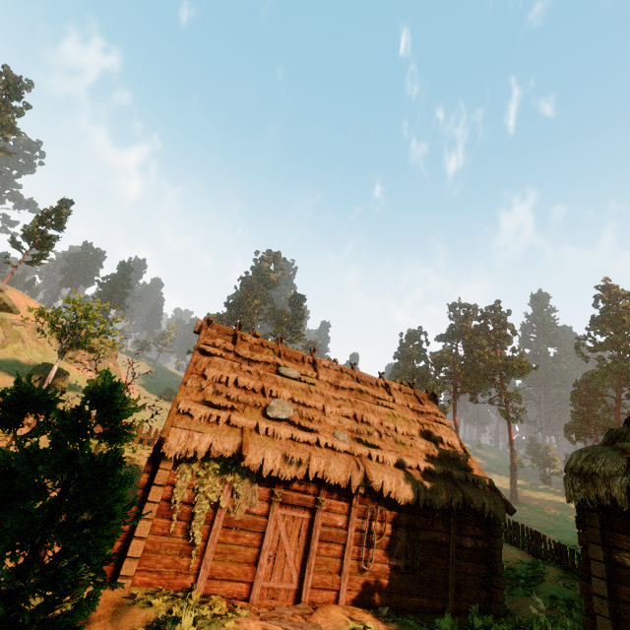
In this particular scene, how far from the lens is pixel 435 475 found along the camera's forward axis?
1143 cm

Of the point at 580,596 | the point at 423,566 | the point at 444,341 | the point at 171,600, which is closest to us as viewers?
the point at 171,600

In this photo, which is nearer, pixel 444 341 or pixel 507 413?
pixel 507 413

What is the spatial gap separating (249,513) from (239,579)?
1.46 metres

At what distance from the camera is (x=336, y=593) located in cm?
894

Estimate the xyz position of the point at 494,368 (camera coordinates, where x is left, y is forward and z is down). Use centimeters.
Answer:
(-3664, 6425, 1094)

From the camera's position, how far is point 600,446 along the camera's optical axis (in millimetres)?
9070

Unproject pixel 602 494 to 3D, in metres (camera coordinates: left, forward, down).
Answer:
(-7.42, 8.12, 4.63)

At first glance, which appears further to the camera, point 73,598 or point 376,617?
point 376,617

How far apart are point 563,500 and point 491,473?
53.7 ft

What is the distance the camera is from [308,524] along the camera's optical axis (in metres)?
9.28

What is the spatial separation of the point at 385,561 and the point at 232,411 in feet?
21.7

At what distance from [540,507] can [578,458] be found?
58.8 metres

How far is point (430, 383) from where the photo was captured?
191 feet

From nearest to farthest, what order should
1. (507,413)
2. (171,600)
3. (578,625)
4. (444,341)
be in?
(171,600) < (578,625) < (507,413) < (444,341)

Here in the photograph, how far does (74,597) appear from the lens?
2893 mm

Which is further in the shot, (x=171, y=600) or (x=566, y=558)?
(x=566, y=558)

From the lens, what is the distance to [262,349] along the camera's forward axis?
13672 millimetres

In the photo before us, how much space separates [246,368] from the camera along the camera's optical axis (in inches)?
461

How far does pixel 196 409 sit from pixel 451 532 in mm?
9558

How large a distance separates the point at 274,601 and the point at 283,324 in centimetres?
6141

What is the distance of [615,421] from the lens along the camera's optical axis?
2179 inches

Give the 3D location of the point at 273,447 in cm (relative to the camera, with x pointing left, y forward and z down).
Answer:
(122, 920, 386)
